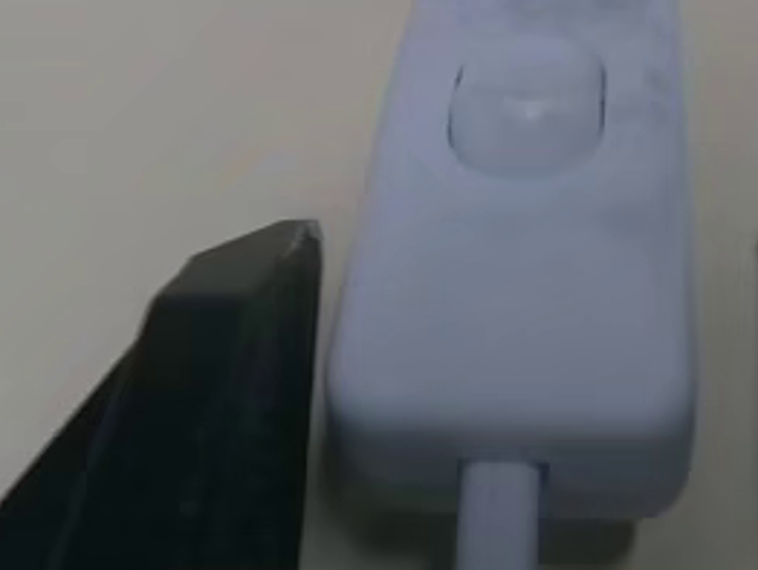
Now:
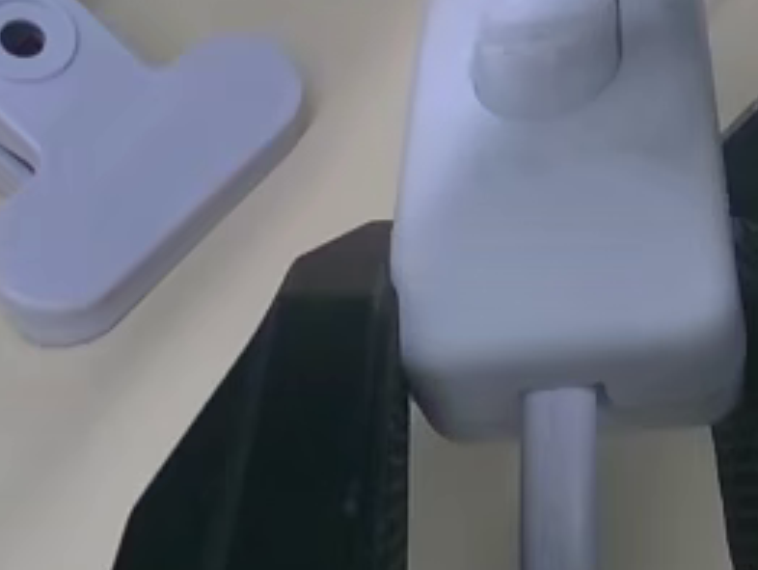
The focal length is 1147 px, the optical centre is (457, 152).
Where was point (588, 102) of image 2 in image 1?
moved
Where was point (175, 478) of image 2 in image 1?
on the gripper
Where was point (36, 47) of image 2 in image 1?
out of view
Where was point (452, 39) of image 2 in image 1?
moved
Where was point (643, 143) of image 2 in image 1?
moved
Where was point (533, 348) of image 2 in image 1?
moved
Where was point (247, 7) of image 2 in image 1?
out of view
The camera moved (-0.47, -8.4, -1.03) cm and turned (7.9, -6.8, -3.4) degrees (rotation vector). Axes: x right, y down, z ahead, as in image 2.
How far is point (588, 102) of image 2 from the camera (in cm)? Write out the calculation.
Same point in image 1: it moved, so can't triangulate
Depth ~ 9.4 cm
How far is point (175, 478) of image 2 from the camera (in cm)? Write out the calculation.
Same point in image 1: it moves with the camera, so can't triangulate
Depth ~ 7.2 cm
